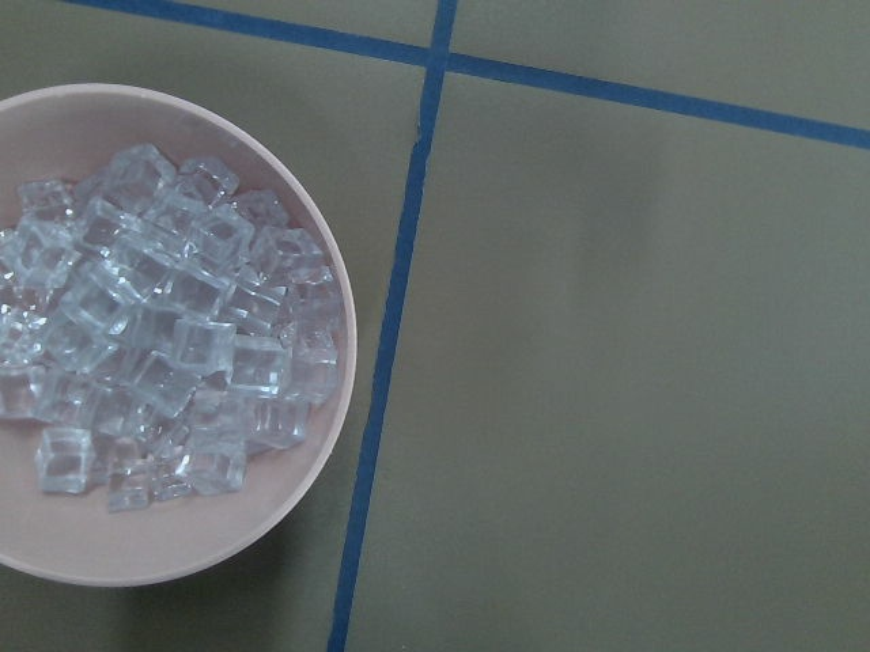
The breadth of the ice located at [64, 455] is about 1 in.
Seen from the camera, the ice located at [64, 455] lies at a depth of 12 in.
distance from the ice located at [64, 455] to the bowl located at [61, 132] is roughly 6 in
